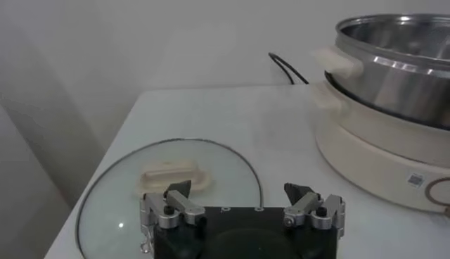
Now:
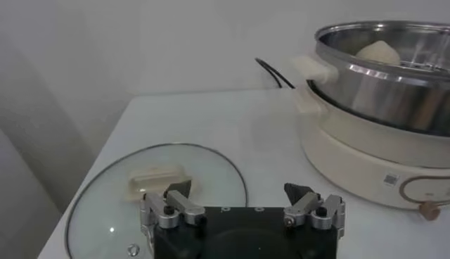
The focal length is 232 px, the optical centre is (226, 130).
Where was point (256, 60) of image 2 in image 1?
[269, 54]
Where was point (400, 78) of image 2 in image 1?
[430, 71]
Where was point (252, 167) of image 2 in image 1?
[265, 165]
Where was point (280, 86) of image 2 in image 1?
[293, 83]
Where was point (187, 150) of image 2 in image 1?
[198, 145]
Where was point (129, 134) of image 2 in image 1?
[139, 129]
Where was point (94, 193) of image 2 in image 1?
[105, 188]
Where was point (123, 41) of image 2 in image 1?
[134, 34]
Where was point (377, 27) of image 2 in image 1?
[402, 20]
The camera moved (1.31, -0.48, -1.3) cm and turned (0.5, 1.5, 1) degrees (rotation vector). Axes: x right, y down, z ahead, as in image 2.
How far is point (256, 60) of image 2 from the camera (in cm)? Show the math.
Match in image 1: (269, 54)
Lens distortion: small
Corrected for the turn = (269, 54) rotated by (-0.5, -1.5, -1) degrees = (261, 56)
Shift in x = 261 - 256 = 5 px, too small to triangulate
Depth ≈ 66.1 cm
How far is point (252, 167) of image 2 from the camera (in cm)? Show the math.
Match in image 1: (265, 165)
Lens distortion: small
Corrected for the turn = (265, 165) rotated by (-0.5, -1.5, -1) degrees = (259, 166)
Shift in x = 259 - 252 = 7 px, too small to triangulate
Depth ≈ 45.1 cm
